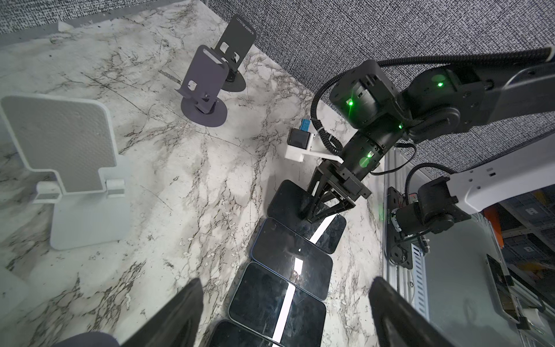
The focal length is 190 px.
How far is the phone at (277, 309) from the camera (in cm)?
28.3
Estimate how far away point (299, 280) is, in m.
0.306
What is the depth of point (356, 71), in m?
0.272
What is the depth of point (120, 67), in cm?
33.3
